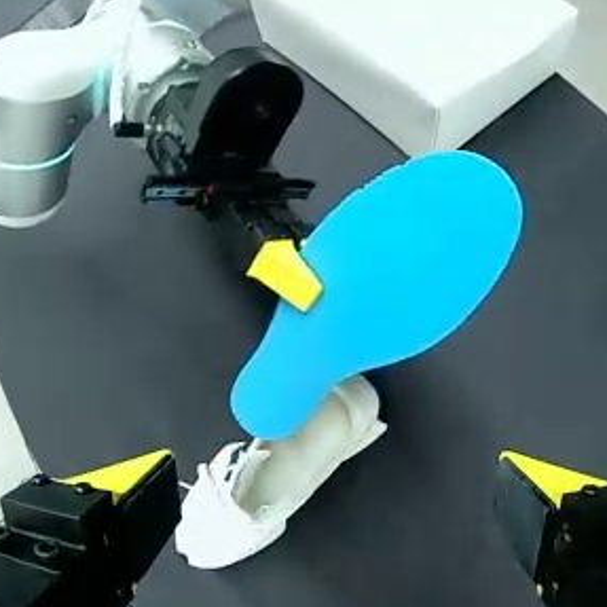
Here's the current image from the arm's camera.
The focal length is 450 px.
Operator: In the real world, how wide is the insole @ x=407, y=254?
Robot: Roughly 3.4 in.
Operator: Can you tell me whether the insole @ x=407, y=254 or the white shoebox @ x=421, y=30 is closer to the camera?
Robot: The insole.
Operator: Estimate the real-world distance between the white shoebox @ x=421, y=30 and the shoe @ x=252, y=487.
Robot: Roughly 20.9 in.
